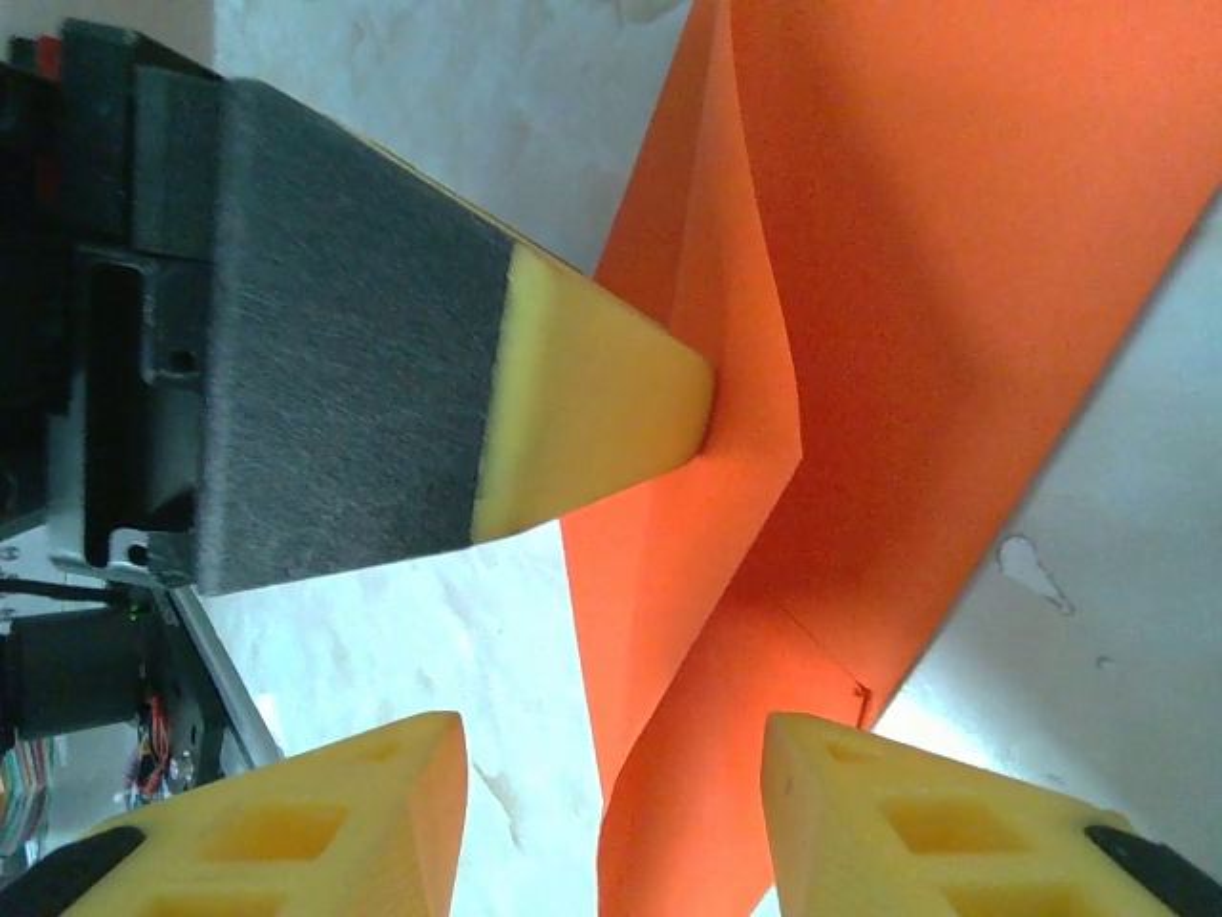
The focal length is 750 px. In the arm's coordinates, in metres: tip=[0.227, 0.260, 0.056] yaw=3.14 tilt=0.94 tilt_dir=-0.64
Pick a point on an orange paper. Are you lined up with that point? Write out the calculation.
Orange paper: pixel (909, 214)
Spot straight below the gripper: (812, 689)
Offset right in the picture ≈ 0.019 m
Offset up in the picture ≈ 0.074 m
Picture right, in the arm's axes = (cos(yaw), sin(yaw)) = (cos(3.14), sin(3.14)) = (-1.000, 0.002)
Picture up, in the arm's axes = (-sin(yaw), cos(yaw)) = (-0.002, -1.000)
Move = offset right · picture right + offset up · picture up = 0.019 · (-1.000, 0.002) + 0.074 · (-0.002, -1.000) = (-0.019, -0.074) m
Goal = tip + move = (0.227, 0.260) + (-0.019, -0.074) = (0.208, 0.186) m
Length of the move = √((-0.019)² + (-0.074)²) = 0.076 m
Lined up (within 0.02 m)? 0.076 ≥ 0.02, so no
